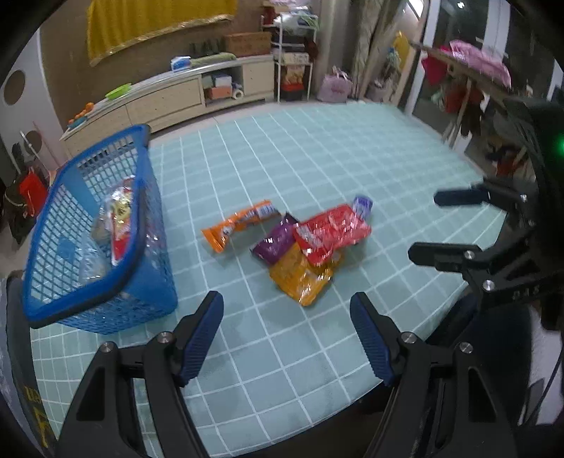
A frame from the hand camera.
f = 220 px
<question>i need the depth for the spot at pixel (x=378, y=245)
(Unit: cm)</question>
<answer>Close to 27.6 cm.</answer>
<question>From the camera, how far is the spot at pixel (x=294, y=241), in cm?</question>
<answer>Approximately 26.2 cm.</answer>
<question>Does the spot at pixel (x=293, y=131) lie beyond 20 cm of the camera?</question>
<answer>Yes</answer>
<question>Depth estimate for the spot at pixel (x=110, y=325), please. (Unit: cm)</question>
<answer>16.2 cm or so.</answer>
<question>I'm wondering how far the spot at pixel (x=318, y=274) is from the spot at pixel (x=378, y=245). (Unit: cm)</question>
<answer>10.1 cm or so.</answer>
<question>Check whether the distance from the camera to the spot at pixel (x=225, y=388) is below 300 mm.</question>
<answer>Yes</answer>
